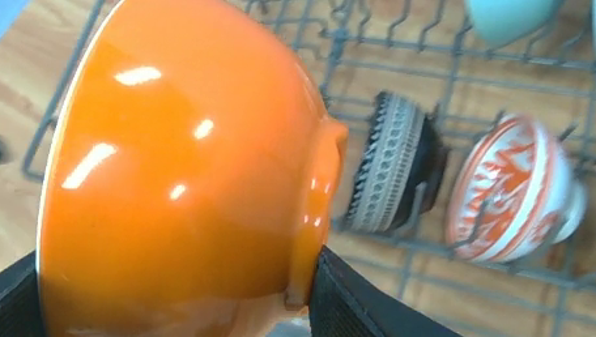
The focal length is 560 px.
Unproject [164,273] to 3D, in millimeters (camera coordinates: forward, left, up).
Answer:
(111, 27, -21)

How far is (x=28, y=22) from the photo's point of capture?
0.688m

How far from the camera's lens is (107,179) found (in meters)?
0.107

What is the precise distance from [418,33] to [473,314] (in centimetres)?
27.8

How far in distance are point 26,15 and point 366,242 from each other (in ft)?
1.727

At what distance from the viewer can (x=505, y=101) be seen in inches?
21.53

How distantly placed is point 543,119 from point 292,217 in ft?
1.518

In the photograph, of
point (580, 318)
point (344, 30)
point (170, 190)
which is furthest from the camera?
point (344, 30)

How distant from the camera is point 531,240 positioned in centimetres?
40.3

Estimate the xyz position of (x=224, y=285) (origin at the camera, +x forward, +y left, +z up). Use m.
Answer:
(0.120, 0.016, -0.025)

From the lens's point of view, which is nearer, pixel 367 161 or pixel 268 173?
pixel 268 173

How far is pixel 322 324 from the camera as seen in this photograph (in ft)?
0.420

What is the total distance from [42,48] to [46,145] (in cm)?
14.3

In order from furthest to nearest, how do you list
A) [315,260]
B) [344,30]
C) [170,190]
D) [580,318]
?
1. [344,30]
2. [580,318]
3. [315,260]
4. [170,190]

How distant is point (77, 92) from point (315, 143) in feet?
0.183

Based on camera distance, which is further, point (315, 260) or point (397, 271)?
point (397, 271)

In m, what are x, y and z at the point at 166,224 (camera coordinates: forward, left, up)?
(0.109, 0.026, -0.011)

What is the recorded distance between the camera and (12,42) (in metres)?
0.678

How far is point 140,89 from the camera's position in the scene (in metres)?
0.113

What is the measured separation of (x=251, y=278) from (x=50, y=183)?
0.048 meters

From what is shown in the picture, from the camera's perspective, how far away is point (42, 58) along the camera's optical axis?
65.9cm

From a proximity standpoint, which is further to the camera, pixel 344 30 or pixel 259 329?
pixel 344 30

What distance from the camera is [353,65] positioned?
0.584 metres
